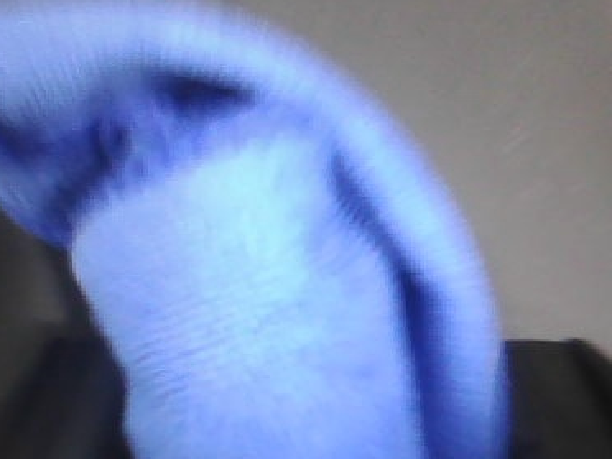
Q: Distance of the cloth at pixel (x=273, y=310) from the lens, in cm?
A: 10.5 centimeters
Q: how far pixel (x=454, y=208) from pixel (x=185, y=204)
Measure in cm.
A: 7.5 centimeters
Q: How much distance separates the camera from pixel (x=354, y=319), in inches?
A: 4.3 inches
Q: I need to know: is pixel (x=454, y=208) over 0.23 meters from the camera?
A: no
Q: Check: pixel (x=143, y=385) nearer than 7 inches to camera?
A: yes
